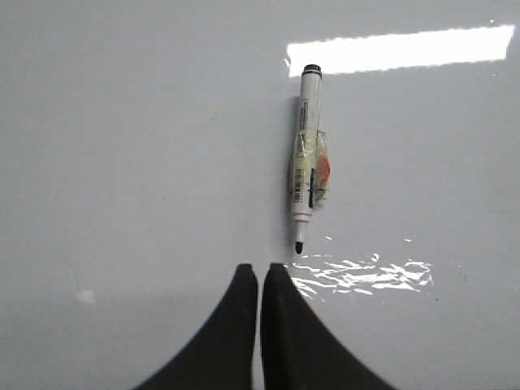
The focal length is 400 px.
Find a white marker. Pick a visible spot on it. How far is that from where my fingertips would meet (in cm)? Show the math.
Where the fingertips would meet: at (259, 292), depth ≈ 11.6 cm
White marker: at (304, 158), depth ≈ 27.5 cm
Ahead = object depth − fingertip depth = 27.5 − 11.6 = 15.9 cm
Right of the fingertips ≈ 3.1 cm
Down from the fingertips ≈ -4.7 cm
Straight-line distance = √(ahead² + right² + down²) = √(15.9² + 3.1² + (-4.7)²) = 16.9 cm
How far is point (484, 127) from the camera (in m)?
0.308
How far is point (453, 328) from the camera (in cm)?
27.1
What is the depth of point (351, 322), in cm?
27.1
